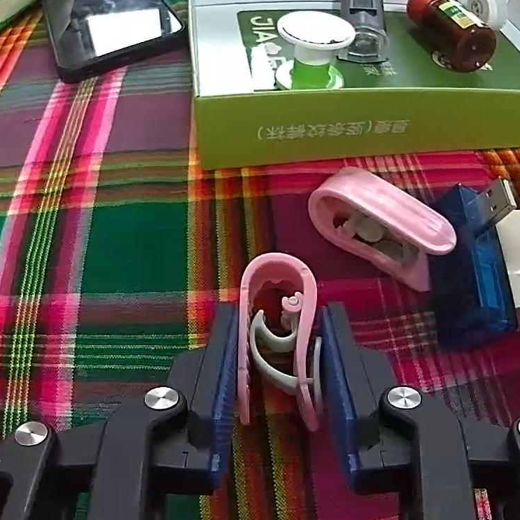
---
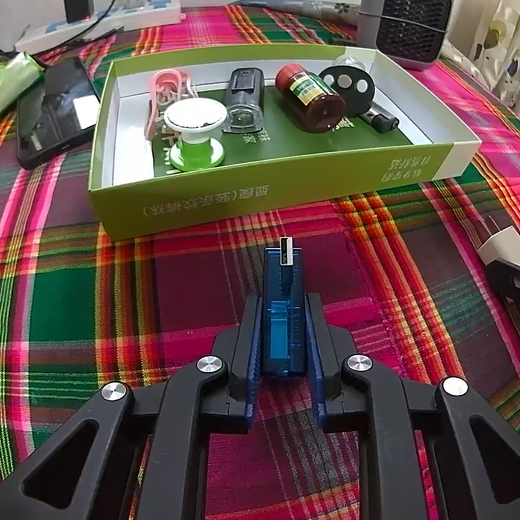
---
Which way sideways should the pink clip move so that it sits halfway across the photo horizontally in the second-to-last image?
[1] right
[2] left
2
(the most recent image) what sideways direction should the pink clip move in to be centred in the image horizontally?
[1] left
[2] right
2
